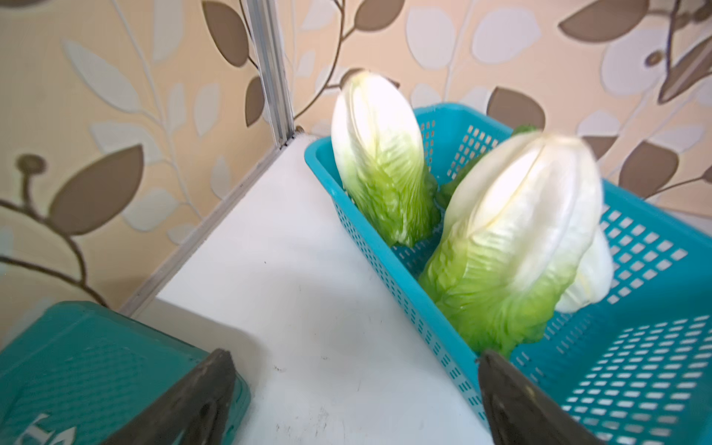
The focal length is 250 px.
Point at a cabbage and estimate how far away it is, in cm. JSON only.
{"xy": [376, 139], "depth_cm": 25.0}
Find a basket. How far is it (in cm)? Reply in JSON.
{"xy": [619, 360], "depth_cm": 21.2}
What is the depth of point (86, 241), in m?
0.246
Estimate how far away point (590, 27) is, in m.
0.313
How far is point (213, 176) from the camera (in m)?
0.377
